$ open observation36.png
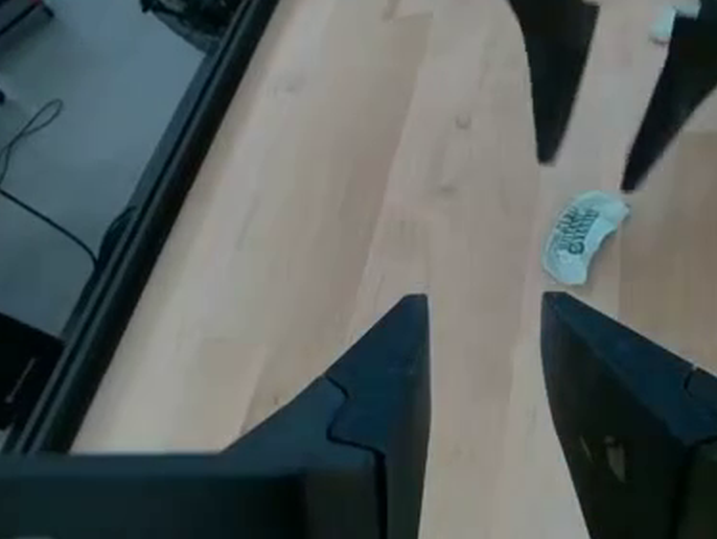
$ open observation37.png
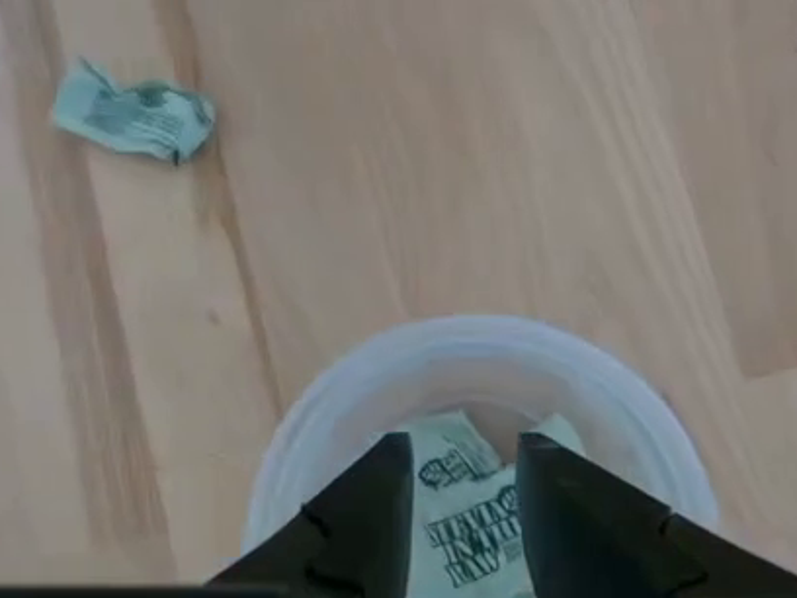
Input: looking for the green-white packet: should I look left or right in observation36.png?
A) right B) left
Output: A
